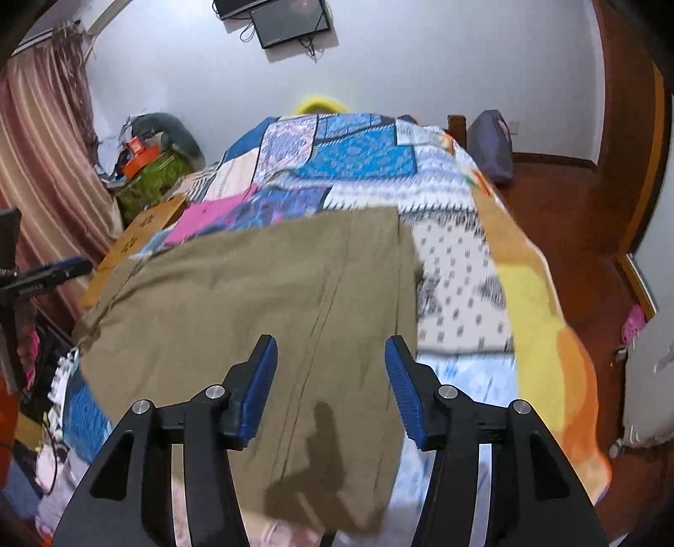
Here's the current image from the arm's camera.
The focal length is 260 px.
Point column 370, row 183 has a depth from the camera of 42.0 cm.
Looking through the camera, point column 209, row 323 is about 22.5 cm away.
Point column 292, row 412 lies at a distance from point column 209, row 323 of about 11.8 cm.
